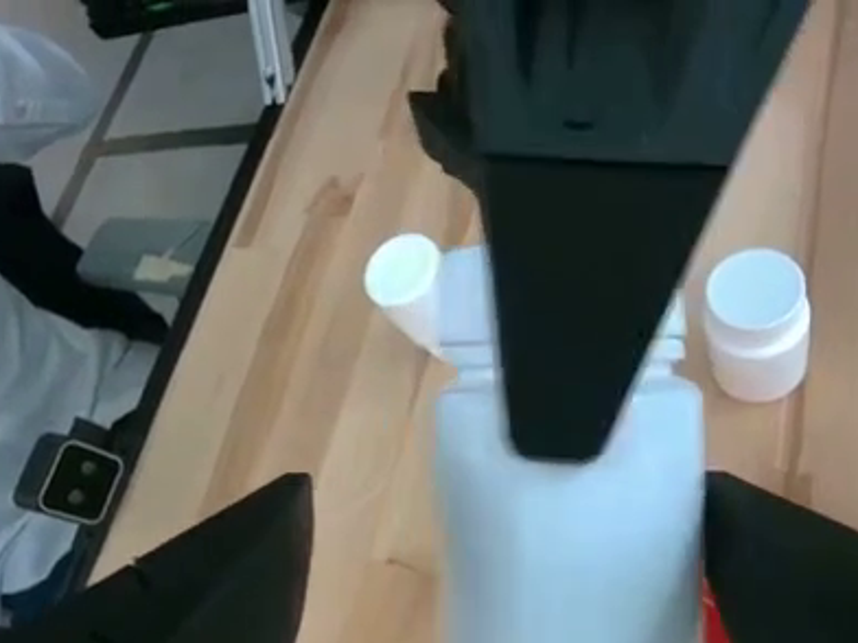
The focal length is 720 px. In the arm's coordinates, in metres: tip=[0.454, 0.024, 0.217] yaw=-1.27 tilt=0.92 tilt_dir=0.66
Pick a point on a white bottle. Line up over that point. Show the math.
White bottle: pixel (572, 571)
Where the gripper would land: (525, 509)
Gap right in the image ≈ 0.011 m
Gap up in the image ≈ -0.014 m
Image right, in the arm's axes = (cos(yaw), sin(yaw)) = (cos(-1.27), sin(-1.27)) = (0.296, -0.955)
Image up, in the arm's axes = (-sin(yaw), cos(yaw)) = (0.955, 0.296)
Move = gap right × image right + gap up × image up = 0.011 × (0.296, -0.955) + (-0.014) × (0.955, 0.296) = (-0.010, -0.015) m
Goal = tip + move = (0.454, 0.024) + (-0.010, -0.015) = (0.444, 0.009) m
Length of the move = √((-0.010)² + (-0.015)²) = 0.018 m
Lined up already (within 0.02 m)? 0.018 < 0.02, so yes
